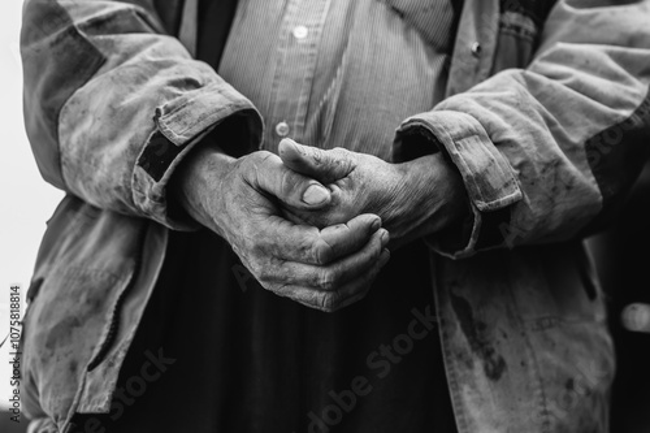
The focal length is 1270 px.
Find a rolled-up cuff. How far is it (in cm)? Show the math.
Pixel: (185, 139)
Edge pixels: (135, 204), (238, 92)
Size in pixels = √((238 - 135)² + (204 - 92)²) = 152 px
Physical size ≈ 11.0 cm
Depth = focal length × physical size / size in pixels = 1270 × 11.0 / 152 = 91.9 cm
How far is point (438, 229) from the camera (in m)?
0.928
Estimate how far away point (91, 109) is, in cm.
96.6
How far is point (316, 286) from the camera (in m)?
0.848
